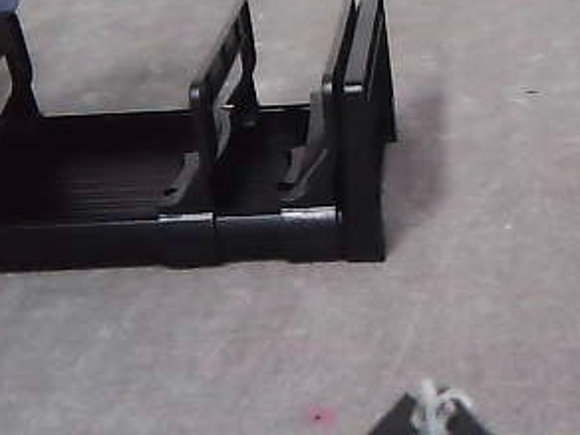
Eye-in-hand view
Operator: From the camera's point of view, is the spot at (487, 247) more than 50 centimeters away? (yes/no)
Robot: no
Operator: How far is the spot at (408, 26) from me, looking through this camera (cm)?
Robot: I'd say 58.0 centimeters.
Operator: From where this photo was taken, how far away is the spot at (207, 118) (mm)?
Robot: It's about 377 millimeters away.
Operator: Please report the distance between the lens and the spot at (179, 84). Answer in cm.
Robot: I'd say 54.9 centimeters.
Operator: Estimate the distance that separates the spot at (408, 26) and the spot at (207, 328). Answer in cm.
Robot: About 30.7 centimeters.
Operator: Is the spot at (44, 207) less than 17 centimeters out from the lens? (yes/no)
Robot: no
